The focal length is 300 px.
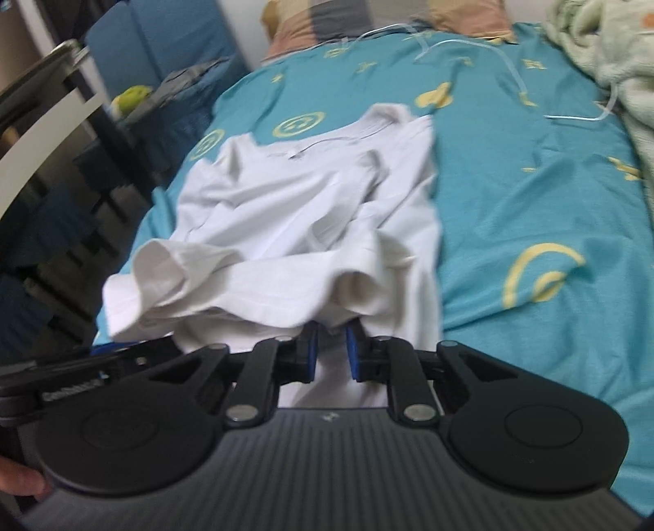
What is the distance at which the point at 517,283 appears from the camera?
0.562 ft

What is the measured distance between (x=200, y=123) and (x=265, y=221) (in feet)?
2.883

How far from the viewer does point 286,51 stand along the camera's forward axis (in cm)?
72.4

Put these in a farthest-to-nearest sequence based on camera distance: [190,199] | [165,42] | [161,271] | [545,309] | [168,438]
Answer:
[165,42]
[190,199]
[545,309]
[161,271]
[168,438]

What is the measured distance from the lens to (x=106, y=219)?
4.234 ft

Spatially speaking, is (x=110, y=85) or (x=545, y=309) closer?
(x=545, y=309)

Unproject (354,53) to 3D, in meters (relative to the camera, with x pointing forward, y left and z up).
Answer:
(0.577, -0.049, 0.453)

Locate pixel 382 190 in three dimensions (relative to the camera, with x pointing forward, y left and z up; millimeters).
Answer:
(226, -38, 48)

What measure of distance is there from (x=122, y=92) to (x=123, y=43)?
0.816ft

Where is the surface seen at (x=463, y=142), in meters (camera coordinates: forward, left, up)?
(0.296, -0.145, 0.123)

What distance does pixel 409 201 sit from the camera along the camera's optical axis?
21.6cm

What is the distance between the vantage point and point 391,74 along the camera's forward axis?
0.453 metres

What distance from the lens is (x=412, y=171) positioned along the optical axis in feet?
0.772

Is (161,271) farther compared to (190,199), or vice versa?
(190,199)

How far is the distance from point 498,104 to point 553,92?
0.140m

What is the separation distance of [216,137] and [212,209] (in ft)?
0.960

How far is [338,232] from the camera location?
0.176 metres

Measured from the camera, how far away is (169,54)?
952 millimetres

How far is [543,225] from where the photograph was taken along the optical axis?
204 mm

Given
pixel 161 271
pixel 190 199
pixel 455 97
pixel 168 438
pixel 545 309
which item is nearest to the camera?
pixel 168 438

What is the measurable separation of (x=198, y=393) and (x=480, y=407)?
0.065 m

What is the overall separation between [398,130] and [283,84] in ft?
1.238

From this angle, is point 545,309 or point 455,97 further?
point 455,97
